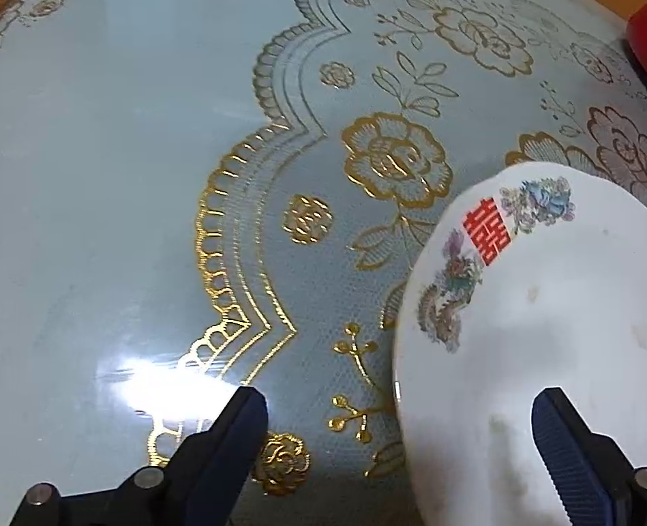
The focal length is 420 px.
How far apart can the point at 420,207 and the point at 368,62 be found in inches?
3.90

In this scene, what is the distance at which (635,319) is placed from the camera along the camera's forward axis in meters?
0.16

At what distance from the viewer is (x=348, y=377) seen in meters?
0.14

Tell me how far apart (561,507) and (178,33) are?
0.29m

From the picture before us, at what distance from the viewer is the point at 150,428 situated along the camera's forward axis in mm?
121

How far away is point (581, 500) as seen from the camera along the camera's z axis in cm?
6.6

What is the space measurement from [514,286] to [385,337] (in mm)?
54

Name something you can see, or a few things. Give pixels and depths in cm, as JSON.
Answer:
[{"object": "table", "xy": [63, 212], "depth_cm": 14.6}, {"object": "white plate", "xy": [567, 348], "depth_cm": 15.3}]

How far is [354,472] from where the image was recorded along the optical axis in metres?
0.13

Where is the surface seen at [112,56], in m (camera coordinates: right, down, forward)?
(-0.118, -0.109, 0.185)

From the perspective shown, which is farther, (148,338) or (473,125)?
(473,125)

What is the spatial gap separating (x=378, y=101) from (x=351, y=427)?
157 millimetres

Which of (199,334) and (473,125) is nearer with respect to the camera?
(199,334)

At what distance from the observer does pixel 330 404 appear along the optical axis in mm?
136

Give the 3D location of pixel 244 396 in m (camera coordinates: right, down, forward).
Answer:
(-0.022, 0.035, 0.106)

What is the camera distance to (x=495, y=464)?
12.1cm

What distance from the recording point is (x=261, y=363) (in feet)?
0.45

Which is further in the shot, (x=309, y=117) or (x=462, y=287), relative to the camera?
(x=309, y=117)
